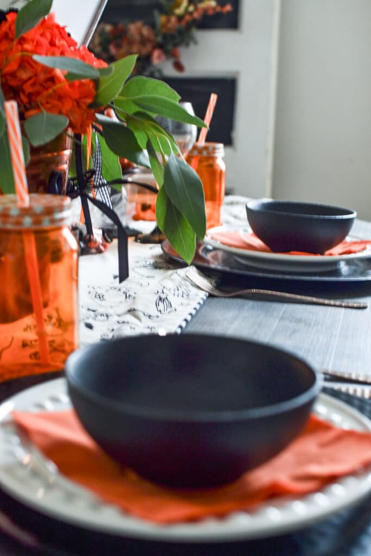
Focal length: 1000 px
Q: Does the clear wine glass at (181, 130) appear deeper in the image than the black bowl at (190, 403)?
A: Yes
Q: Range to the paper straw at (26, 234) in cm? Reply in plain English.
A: Along the camera's viewing axis, the paper straw at (26, 234) is 81.6 cm out.
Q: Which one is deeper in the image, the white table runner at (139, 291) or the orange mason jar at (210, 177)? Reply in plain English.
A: Measured from the camera, the farther of the orange mason jar at (210, 177) and the white table runner at (139, 291) is the orange mason jar.
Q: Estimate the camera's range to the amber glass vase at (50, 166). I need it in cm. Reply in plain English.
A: The z-distance from the camera to the amber glass vase at (50, 166) is 98.4 cm.
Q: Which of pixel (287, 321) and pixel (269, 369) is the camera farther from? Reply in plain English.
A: Between pixel (287, 321) and pixel (269, 369), the one lying at greater depth is pixel (287, 321).
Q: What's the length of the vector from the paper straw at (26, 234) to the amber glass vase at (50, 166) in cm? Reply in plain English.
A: Measured point to point, the paper straw at (26, 234) and the amber glass vase at (50, 166) are 18.4 cm apart.
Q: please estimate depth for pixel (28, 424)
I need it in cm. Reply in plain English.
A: In this image, the depth of pixel (28, 424) is roughly 68.2 cm.
